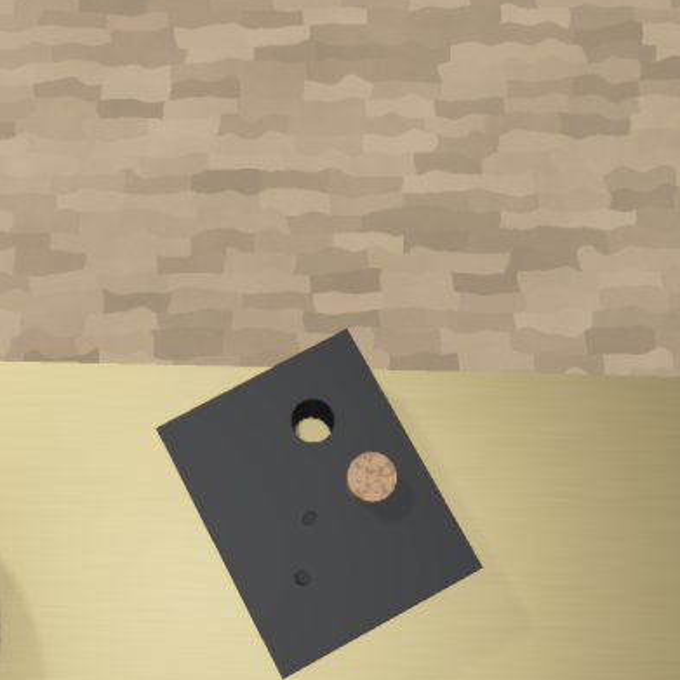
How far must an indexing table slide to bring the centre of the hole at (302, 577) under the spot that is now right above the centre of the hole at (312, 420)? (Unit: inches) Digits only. 2
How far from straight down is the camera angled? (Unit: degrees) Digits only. 15
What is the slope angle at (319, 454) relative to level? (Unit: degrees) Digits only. 0
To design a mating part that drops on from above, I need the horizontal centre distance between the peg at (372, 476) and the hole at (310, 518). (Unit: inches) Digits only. 1
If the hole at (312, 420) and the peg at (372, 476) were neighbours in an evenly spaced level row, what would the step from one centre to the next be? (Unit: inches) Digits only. 1
